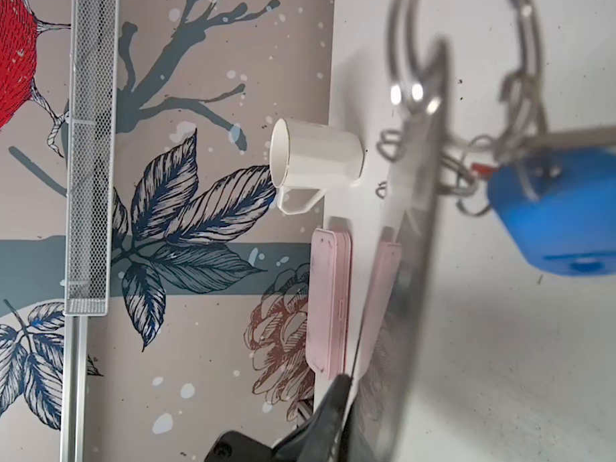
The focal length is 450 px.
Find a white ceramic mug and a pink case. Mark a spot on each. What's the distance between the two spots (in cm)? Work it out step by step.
White ceramic mug: pixel (315, 153), depth ≈ 56.6 cm
Pink case: pixel (333, 245), depth ≈ 62.5 cm
Gap in the image plane ≈ 11.1 cm
Depth gap = 62.5 - 56.6 = 5.9 cm
Distance = sqrt(gap in the image plane^2 + depth gap^2) = sqrt(11.1^2 + 5.9^2) = 12.6 cm
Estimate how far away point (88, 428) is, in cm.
69.7
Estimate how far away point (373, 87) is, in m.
0.584
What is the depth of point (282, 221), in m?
0.784
